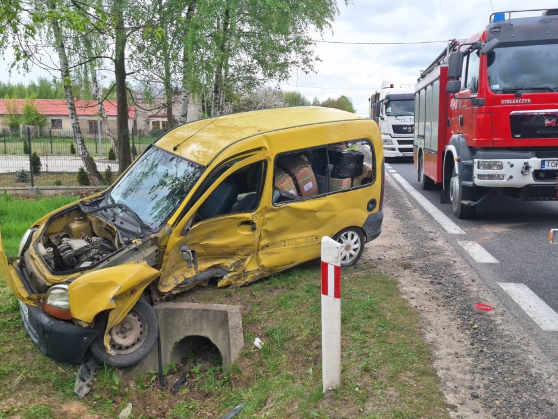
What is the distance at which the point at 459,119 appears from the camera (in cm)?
940

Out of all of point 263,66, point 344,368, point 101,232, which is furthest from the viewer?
point 263,66

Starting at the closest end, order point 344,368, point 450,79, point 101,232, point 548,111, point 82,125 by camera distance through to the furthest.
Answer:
1. point 344,368
2. point 101,232
3. point 548,111
4. point 450,79
5. point 82,125

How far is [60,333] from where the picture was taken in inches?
167

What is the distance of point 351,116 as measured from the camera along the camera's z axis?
6586 mm

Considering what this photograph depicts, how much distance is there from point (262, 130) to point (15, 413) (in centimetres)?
358

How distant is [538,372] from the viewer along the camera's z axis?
369 cm

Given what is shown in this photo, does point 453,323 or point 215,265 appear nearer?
point 453,323

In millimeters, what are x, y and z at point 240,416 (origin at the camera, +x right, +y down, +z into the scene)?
(-290, 1539, 3838)

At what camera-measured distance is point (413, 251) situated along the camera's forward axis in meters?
7.24

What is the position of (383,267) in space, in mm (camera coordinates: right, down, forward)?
(1320, 726, 6492)

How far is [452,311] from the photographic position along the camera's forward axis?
4.84 metres

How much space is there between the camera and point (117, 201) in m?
5.84

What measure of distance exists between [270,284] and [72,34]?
11.4 m

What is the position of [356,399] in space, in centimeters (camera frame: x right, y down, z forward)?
(52, 127, 346)

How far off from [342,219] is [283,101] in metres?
30.4

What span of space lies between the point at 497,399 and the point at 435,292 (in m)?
2.11

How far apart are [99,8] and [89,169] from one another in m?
8.00

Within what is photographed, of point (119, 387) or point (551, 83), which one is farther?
point (551, 83)

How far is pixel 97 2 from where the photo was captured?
1187cm

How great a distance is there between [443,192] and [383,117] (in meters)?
10.8

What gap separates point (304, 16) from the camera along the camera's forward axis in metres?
13.7

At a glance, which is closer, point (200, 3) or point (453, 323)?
point (453, 323)
